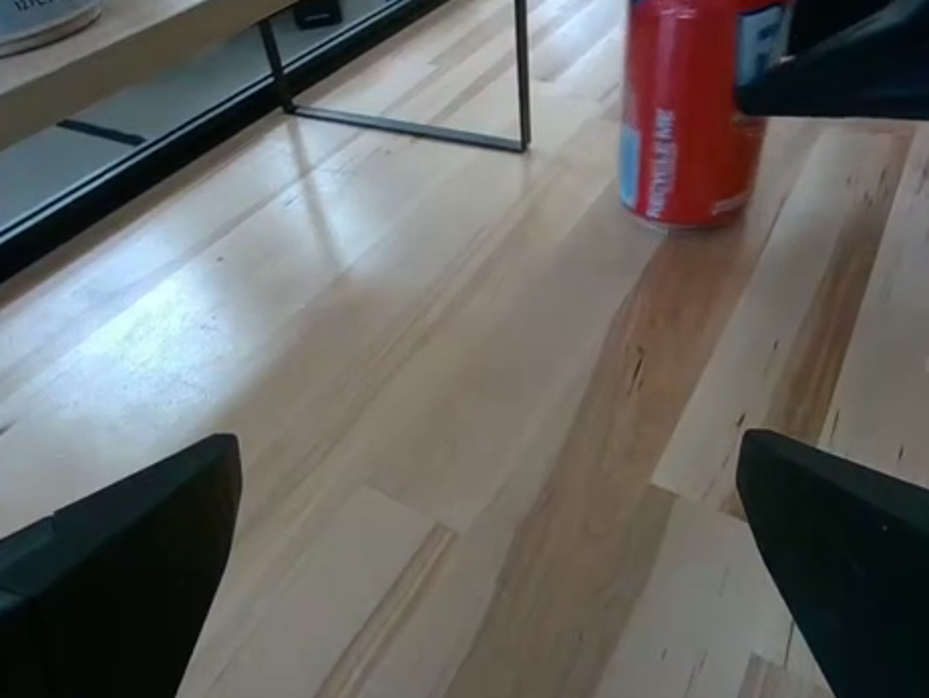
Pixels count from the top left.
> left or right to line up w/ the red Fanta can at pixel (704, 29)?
right
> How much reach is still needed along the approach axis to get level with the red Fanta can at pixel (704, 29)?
18.7 cm
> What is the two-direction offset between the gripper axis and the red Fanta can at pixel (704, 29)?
9.7 cm right and 8.9 cm up
